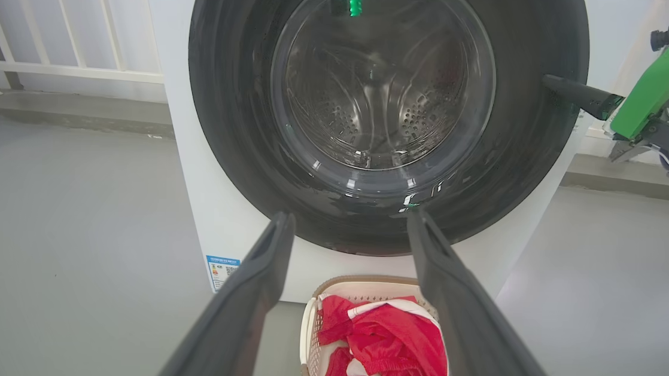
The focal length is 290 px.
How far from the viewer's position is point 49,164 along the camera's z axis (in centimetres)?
108.1

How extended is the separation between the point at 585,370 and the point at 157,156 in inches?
56.06

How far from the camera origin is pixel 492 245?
1.607ft

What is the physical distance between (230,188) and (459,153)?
0.359 metres

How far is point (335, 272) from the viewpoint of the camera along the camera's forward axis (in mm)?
561

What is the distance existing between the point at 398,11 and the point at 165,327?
0.694m

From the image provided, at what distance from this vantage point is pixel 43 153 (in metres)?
1.151

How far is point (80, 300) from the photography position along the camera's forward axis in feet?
2.105

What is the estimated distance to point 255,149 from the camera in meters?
0.413

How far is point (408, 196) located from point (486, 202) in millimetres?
109

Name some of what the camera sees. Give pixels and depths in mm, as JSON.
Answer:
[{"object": "washing machine door", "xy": [230, 82], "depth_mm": 364}]

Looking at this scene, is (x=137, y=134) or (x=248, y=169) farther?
(x=137, y=134)

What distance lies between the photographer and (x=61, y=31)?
1100 mm

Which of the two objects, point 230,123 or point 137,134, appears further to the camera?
point 137,134

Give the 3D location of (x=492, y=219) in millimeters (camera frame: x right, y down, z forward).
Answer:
(222, 45, 400)

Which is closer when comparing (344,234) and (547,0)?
(547,0)

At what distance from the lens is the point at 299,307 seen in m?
0.641

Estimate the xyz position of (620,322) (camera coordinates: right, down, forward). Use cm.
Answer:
(66.7, 31.8, 63.3)
